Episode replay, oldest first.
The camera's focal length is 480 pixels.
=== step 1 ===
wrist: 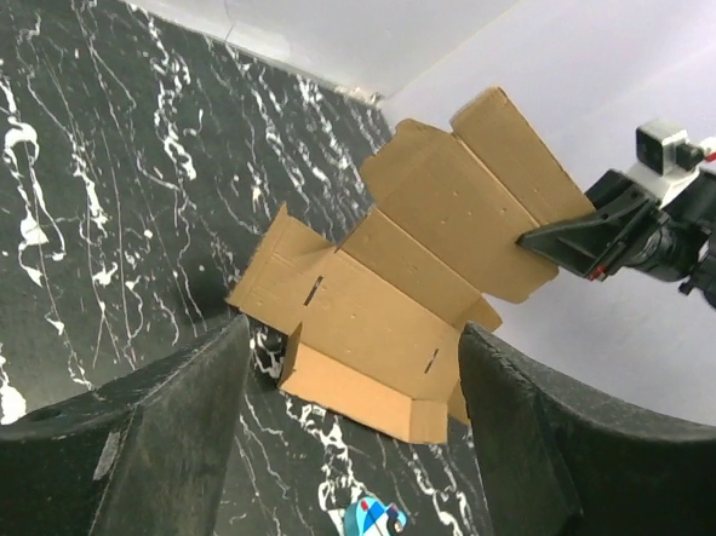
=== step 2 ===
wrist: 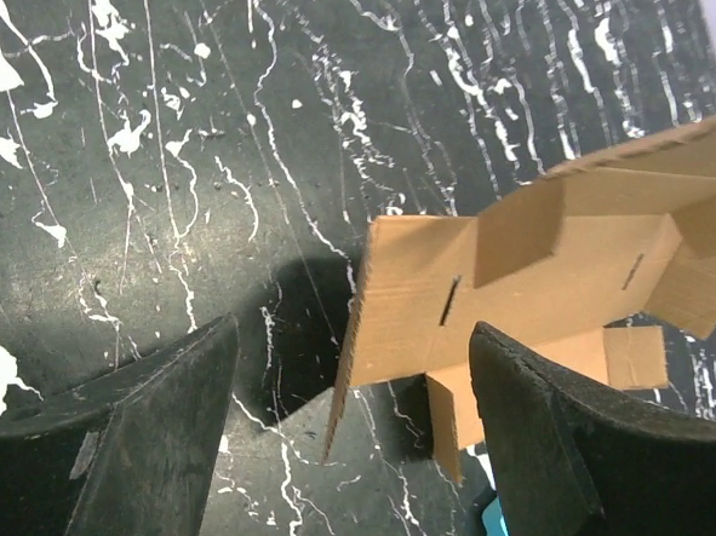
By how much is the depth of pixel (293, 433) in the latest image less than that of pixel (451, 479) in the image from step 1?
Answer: 315 mm.
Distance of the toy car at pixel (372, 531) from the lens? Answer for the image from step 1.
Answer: 372 mm.
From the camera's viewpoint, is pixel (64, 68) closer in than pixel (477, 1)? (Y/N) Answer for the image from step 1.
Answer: Y.
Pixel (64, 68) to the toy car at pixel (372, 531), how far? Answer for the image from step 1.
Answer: 437 mm.
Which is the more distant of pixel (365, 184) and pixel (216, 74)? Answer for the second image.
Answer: Pixel (365, 184).
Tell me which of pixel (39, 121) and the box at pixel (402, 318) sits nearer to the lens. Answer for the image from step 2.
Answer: Pixel (39, 121).
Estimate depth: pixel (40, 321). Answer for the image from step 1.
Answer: 270 mm.
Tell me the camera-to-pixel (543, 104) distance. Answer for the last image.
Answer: 349 mm.
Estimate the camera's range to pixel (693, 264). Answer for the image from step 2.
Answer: 335 mm.
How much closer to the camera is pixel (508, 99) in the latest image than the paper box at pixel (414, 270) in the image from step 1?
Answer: 118 mm.
